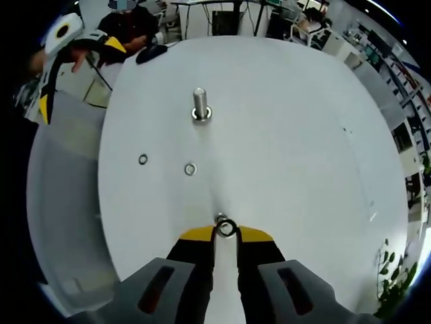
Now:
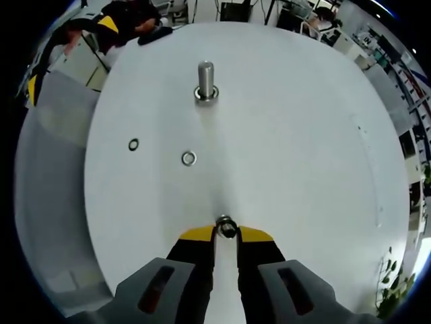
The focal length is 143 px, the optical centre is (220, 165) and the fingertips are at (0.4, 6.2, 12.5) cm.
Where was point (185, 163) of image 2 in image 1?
[187, 173]
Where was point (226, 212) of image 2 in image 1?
[225, 214]
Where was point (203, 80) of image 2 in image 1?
[198, 104]
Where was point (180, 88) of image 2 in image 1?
[178, 107]
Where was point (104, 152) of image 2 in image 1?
[115, 166]
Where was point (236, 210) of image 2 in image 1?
[233, 212]
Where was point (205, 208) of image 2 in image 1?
[205, 211]
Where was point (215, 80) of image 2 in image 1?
[207, 102]
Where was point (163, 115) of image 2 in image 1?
[166, 132]
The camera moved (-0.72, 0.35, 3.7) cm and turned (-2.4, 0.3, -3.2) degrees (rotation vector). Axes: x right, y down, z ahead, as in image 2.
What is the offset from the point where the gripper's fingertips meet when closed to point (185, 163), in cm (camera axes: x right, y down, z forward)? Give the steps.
Match in image 1: (187, 173)
Lens distortion: small
With the camera's turn undone = (187, 173) rotated by (2.4, -0.3, 3.2) degrees = (186, 165)
Shift in y = 165 - 163 = 2 px, too small to triangulate
Depth by eye ≈ 17.3 cm
Right of the camera = (x - centre x) * depth / focal length = (185 - 220) * 17.3 / 143 = -4.2 cm
Down from the camera = (y - centre y) * depth / focal length = (163 - 165) * 17.3 / 143 = -0.2 cm
From the fingertips = (right, down, depth) - fingertips = (-4.2, -0.2, 17.3) - (0.4, 6.2, 12.5) = (-4.6, -6.4, 4.8) cm
Between the fingers? no
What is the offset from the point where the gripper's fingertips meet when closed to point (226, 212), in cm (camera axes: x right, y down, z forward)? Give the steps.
Match in image 1: (225, 214)
Lens distortion: small
With the camera's turn undone = (225, 214) rotated by (2.4, -0.3, 3.2) degrees = (222, 208)
Shift in x = 222 - 226 = -4 px, too small to triangulate
Depth by eye ≈ 16.0 cm
Right of the camera ≈ 0.7 cm
Down from the camera ≈ 5.5 cm
From the fingertips = (right, down, depth) - fingertips = (0.7, 5.5, 16.0) - (0.4, 6.2, 12.5) = (0.3, -0.7, 3.5) cm
Between the fingers? no
